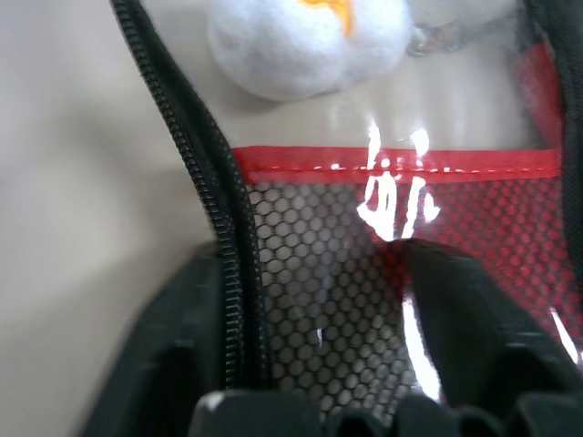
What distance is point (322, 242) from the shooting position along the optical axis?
3.88 inches

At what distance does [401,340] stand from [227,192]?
0.201 ft

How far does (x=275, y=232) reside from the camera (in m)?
0.095

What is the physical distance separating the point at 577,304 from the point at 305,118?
0.110 meters

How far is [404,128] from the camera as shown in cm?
13.2

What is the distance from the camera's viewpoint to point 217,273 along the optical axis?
0.250ft

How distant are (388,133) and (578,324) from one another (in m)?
0.089

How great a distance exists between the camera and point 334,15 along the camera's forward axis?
0.097m

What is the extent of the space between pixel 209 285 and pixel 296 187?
40 mm

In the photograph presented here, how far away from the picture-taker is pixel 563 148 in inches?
5.48

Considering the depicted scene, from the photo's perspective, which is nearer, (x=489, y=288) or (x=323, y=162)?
(x=489, y=288)

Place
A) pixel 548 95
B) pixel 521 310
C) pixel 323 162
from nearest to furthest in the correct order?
pixel 521 310 → pixel 323 162 → pixel 548 95

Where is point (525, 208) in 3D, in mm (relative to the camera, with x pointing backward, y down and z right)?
(-124, -4, 82)

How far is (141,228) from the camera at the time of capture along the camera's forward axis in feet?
0.329

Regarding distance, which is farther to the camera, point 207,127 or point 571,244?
point 571,244

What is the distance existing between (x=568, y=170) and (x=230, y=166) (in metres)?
0.129

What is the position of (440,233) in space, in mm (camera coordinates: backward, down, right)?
(-112, 4, 47)

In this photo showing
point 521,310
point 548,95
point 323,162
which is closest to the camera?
point 521,310

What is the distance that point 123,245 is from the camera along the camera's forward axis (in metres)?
0.099

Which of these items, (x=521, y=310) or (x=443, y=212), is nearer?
(x=521, y=310)

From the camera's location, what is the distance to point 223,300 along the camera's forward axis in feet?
0.254

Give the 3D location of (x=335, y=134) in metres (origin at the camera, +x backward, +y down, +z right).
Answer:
(-0.121, -0.029, 0.015)

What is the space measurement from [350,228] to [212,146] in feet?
0.144
